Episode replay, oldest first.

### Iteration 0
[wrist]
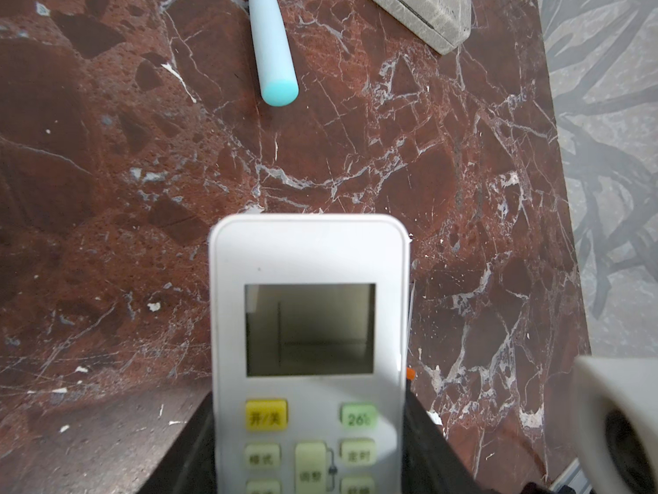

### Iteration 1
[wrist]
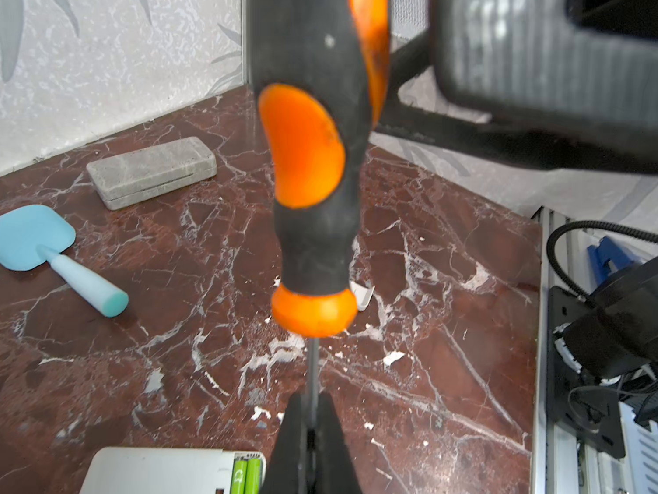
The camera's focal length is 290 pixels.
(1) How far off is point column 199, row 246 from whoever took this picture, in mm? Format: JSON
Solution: {"estimate_mm": 375}
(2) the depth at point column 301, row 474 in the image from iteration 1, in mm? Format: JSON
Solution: {"estimate_mm": 63}
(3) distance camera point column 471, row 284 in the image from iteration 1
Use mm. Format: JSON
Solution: {"estimate_mm": 432}
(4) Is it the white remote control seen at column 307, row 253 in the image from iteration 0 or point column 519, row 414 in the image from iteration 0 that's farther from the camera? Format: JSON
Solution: {"estimate": "point column 519, row 414 in the image from iteration 0"}
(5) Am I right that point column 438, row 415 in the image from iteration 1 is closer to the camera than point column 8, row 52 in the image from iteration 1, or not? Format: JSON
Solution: {"estimate": true}
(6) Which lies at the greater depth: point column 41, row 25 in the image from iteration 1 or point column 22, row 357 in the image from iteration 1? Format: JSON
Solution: {"estimate": "point column 41, row 25 in the image from iteration 1"}
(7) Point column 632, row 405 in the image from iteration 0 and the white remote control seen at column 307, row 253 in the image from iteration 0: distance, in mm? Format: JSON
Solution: {"estimate_mm": 76}
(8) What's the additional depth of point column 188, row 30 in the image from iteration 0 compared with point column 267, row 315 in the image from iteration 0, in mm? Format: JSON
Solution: {"estimate_mm": 109}
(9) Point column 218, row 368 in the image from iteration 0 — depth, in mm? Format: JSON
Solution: {"estimate_mm": 79}
